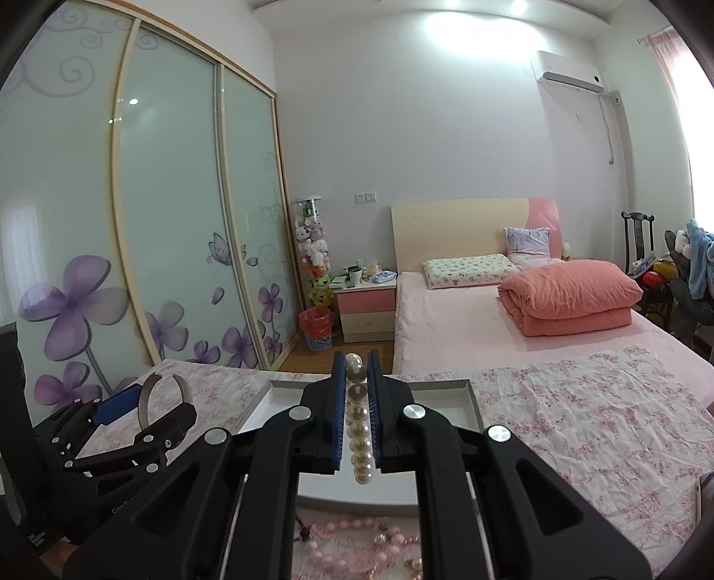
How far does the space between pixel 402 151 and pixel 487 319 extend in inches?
59.17

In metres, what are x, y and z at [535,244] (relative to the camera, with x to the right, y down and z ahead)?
(1.411, -0.357, 1.830)

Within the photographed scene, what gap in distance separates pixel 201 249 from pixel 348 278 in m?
1.187

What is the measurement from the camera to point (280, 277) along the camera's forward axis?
2109mm

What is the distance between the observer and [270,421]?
2.84 inches

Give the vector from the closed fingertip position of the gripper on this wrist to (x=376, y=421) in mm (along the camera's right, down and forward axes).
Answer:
(5, 4, -51)

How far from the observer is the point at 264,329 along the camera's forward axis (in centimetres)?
182.3

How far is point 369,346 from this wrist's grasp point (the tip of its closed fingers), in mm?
1971

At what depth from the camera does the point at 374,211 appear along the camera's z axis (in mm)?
2202

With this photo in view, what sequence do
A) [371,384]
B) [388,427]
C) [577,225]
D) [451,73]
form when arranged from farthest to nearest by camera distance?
[577,225], [451,73], [371,384], [388,427]

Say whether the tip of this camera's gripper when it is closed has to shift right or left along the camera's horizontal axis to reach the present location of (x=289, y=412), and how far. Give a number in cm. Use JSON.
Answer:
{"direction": "left", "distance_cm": 2.2}

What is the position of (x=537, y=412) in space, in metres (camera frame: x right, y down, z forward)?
(0.257, 0.175, 0.302)

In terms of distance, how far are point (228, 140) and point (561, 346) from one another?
2124 mm

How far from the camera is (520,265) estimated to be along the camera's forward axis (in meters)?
1.738

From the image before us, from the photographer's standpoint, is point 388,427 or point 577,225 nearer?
point 388,427

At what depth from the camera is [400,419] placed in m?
0.076

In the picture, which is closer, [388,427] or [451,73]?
[388,427]

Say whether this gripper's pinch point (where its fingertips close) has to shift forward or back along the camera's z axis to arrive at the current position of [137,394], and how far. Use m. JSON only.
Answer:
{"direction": "forward", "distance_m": 0.034}

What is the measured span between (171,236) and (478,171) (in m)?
2.186

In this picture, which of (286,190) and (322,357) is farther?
(286,190)

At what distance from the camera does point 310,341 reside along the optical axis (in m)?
2.100

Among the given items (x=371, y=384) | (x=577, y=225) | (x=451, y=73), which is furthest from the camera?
(x=577, y=225)

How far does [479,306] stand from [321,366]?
1.141 m

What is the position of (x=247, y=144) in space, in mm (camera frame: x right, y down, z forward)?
(-777, -1032, 1655)

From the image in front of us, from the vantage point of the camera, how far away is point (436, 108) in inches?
72.90

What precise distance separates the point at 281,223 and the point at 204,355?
1.316m

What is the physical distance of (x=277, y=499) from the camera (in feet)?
0.151
